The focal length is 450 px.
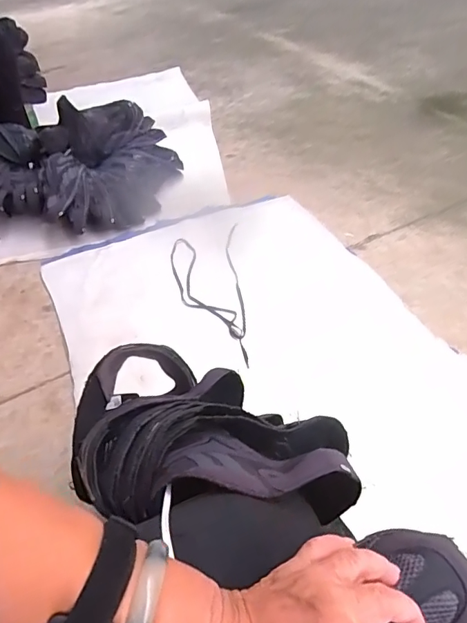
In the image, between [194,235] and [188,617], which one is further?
[194,235]

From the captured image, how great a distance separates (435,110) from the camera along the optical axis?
1770 mm

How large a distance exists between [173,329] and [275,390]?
0.29 m

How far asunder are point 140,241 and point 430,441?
2.965 feet

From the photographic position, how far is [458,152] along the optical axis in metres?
1.55

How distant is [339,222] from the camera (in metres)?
1.32

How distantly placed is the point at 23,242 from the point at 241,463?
1162 millimetres

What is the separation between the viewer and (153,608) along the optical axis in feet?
0.78

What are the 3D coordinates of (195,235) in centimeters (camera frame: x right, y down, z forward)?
(-10.9, -21.9, 131.0)

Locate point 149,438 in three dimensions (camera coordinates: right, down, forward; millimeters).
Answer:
(-95, 144, 513)

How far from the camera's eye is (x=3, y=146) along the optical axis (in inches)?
55.00

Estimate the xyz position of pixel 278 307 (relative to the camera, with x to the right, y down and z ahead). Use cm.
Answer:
(10.8, -0.9, 110.1)

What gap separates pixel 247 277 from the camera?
119.5 centimetres

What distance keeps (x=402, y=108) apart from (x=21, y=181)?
4.896 ft

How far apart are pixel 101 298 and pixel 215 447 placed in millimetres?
766

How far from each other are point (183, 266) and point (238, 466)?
838mm

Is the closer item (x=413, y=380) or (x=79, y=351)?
(x=413, y=380)

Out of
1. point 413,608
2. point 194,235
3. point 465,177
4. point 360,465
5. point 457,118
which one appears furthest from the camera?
point 457,118

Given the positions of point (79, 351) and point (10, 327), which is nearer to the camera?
point (79, 351)

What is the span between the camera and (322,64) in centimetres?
211.9

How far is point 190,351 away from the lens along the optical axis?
1003 millimetres

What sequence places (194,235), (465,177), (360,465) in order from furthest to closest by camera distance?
(465,177)
(194,235)
(360,465)

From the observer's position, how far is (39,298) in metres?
1.21
